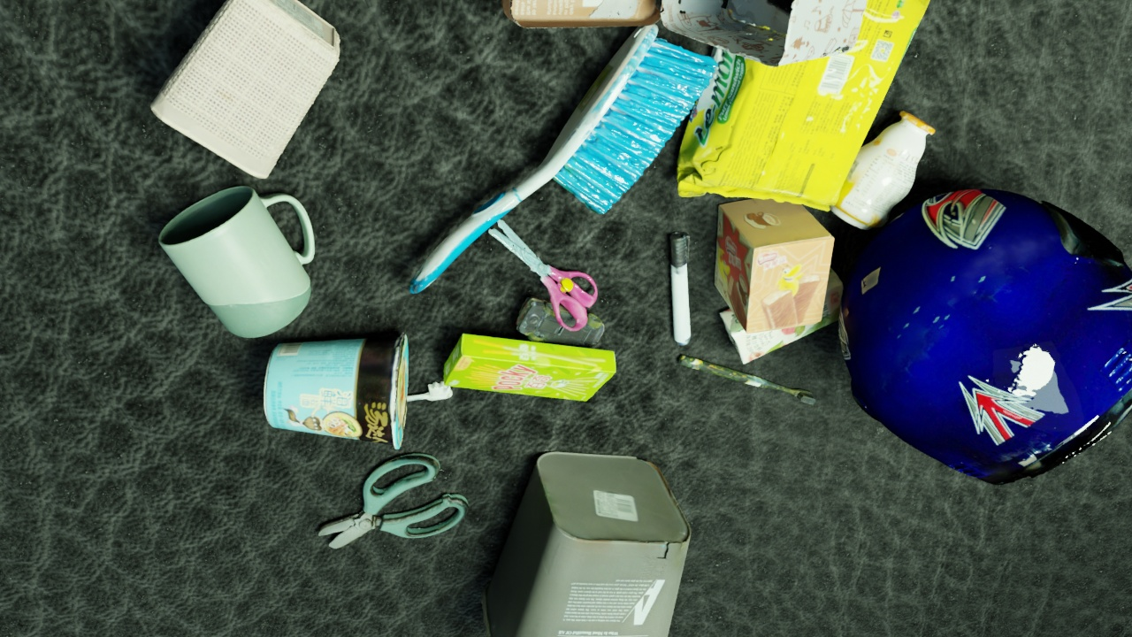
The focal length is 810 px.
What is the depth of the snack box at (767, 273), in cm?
77.7
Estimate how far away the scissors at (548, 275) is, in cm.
76.1
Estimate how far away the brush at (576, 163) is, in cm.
70.3
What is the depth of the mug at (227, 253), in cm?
68.7
